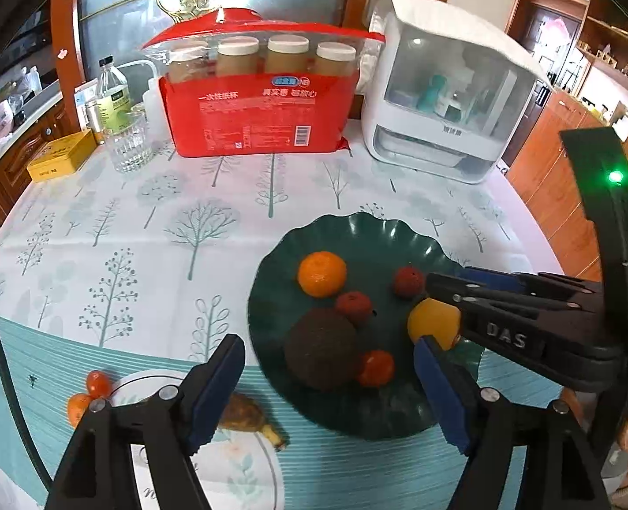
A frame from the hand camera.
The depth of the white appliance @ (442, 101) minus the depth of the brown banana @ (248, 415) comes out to 6.3 inches.
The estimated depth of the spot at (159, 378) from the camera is 8.0 inches.
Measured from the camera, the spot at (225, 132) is 14.5 inches away.
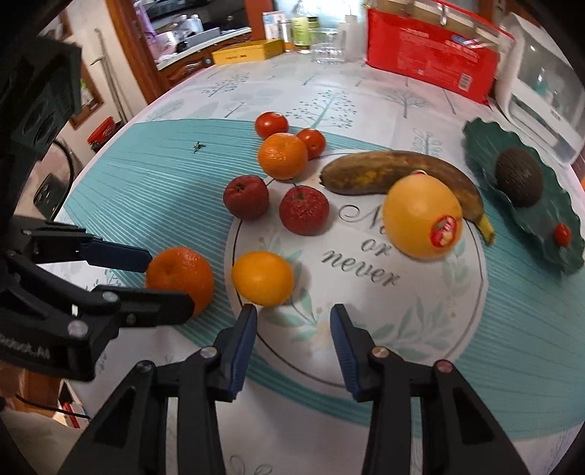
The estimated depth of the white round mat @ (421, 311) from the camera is 4.9 inches.
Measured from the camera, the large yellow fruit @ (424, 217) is 4.2 inches away.
